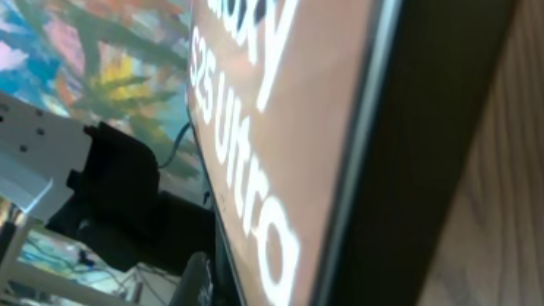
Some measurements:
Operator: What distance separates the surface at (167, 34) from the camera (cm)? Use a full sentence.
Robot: From the lens, the surface at (167, 34) is about 103.9 centimetres away.
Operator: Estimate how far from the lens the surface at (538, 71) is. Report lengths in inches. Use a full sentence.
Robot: In camera coordinates, the surface at (538, 71) has a depth of 10.9 inches.
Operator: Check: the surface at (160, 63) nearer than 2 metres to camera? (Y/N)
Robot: Y
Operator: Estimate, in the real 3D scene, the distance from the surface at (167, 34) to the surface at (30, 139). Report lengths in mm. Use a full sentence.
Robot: The surface at (30, 139) lies at a distance from the surface at (167, 34) of about 780 millimetres.
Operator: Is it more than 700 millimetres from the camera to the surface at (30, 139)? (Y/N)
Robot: N
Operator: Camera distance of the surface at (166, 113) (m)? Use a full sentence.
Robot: Looking through the camera, the surface at (166, 113) is about 1.307 metres away.
